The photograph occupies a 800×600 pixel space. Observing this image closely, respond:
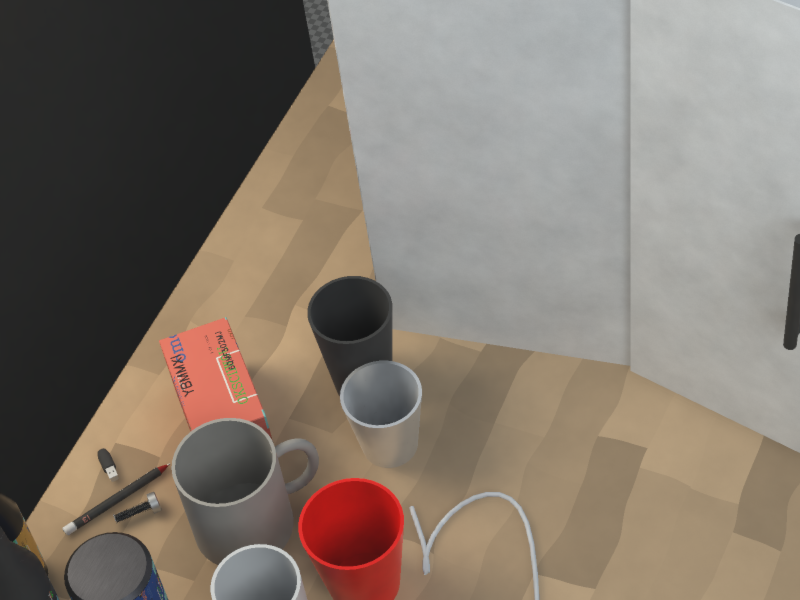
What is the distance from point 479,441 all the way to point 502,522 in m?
0.09

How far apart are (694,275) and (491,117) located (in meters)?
0.22

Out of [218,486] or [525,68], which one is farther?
[218,486]

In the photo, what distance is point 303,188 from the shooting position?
6.323 feet

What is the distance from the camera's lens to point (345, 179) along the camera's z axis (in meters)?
1.93

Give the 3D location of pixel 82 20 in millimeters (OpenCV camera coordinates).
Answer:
(-358, -315, 2101)

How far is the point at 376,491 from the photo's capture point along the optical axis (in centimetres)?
158.1

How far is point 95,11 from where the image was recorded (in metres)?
2.12

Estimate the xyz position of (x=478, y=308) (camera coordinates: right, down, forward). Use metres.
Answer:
(0.073, 0.008, 1.740)

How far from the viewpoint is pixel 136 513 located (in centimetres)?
169.1

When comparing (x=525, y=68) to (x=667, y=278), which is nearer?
(x=525, y=68)

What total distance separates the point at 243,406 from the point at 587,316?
12.76 inches

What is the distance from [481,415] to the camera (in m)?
1.73

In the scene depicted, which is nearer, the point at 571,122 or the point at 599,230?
the point at 571,122

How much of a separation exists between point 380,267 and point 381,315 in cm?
4.6

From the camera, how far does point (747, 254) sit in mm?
1508

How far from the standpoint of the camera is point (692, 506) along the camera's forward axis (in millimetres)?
1650
